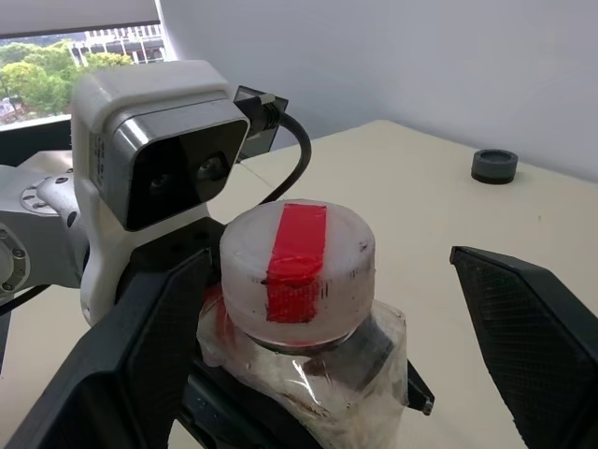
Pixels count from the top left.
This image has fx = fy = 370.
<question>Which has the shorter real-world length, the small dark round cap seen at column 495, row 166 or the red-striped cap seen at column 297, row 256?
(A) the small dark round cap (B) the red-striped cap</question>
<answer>(B) the red-striped cap</answer>
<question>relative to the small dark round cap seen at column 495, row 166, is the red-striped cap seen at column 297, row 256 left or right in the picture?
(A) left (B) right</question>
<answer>(A) left</answer>
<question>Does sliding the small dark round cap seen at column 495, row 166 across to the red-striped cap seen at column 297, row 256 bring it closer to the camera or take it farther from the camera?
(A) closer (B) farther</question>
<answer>(A) closer</answer>
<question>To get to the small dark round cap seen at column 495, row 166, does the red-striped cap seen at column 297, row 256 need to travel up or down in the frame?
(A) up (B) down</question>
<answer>(A) up</answer>
